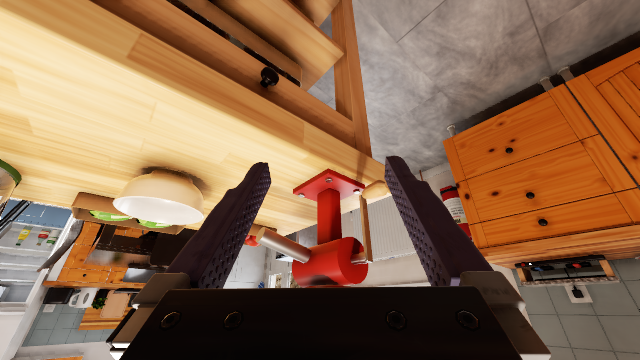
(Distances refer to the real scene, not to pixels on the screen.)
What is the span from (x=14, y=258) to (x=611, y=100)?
5.025 m

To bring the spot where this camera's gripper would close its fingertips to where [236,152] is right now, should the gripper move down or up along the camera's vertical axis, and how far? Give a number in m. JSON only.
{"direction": "up", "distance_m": 0.036}

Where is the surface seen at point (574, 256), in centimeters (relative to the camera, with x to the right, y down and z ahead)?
(124.7, 37.5, 116.2)

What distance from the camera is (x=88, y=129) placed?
1.071 feet

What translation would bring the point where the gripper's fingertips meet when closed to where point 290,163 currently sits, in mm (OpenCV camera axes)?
(-55, -21, 237)

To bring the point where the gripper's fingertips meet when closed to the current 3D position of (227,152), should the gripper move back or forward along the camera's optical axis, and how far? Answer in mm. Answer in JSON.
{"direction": "forward", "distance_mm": 208}

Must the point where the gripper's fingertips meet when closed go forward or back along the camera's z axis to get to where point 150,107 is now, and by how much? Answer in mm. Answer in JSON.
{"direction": "forward", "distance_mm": 123}

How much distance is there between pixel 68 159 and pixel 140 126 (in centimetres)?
19.0

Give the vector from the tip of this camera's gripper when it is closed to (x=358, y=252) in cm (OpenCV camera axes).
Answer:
(5.8, 12.6, 22.0)

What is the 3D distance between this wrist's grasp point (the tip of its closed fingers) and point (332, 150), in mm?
264

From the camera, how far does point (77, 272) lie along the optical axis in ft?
8.490

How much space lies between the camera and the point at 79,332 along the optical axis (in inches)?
111.17

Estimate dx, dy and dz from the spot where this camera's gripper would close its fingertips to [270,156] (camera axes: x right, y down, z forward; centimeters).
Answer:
(-8.5, -3.1, 21.8)

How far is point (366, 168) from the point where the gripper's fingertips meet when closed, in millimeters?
325

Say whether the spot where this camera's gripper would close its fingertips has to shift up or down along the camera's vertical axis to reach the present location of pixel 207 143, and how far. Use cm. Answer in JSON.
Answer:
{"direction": "up", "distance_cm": 4.8}

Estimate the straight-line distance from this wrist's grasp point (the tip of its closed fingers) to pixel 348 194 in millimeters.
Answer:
327

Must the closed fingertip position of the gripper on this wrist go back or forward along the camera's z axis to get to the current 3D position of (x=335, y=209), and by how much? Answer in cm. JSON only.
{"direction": "forward", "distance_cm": 27.4}

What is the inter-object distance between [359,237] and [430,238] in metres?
2.489

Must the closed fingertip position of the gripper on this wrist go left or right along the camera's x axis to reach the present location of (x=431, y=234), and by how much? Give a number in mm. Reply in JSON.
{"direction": "right", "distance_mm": 38}

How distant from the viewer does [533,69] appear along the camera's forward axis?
1.285 meters
